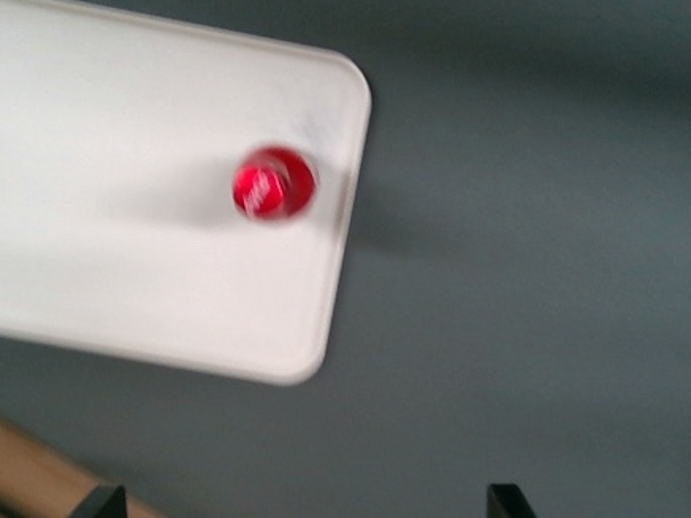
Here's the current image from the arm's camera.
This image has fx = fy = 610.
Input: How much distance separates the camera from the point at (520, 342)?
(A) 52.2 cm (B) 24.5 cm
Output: (A) 52.2 cm
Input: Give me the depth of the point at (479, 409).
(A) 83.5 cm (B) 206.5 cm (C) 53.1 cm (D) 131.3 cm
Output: (C) 53.1 cm
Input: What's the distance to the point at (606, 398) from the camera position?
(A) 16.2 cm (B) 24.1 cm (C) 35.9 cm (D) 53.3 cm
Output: (D) 53.3 cm
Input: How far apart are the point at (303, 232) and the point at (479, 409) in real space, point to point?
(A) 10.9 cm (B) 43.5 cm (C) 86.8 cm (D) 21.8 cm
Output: (D) 21.8 cm
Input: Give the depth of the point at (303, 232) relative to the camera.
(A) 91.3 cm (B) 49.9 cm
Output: (B) 49.9 cm
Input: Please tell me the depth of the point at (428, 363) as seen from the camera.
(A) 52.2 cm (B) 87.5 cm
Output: (A) 52.2 cm
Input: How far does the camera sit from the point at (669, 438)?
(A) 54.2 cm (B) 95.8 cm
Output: (A) 54.2 cm
